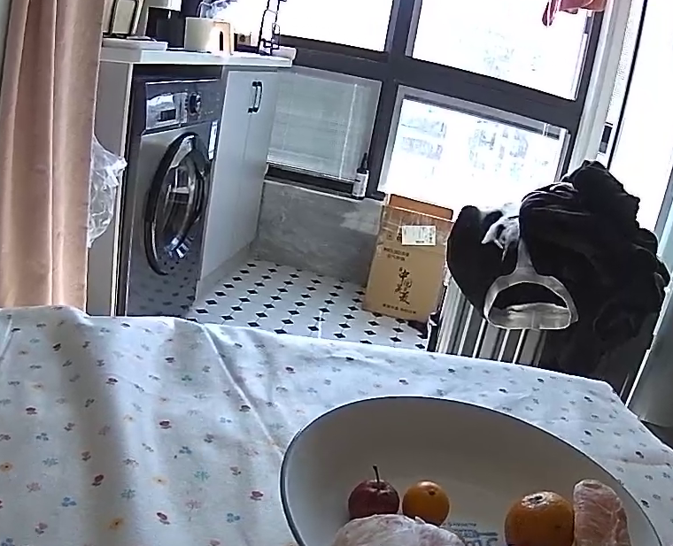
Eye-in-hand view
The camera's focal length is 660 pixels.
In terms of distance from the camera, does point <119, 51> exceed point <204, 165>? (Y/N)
N
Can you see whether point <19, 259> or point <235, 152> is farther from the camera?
point <235, 152>
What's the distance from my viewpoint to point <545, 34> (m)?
2.58 m
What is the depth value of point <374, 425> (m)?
0.37 m
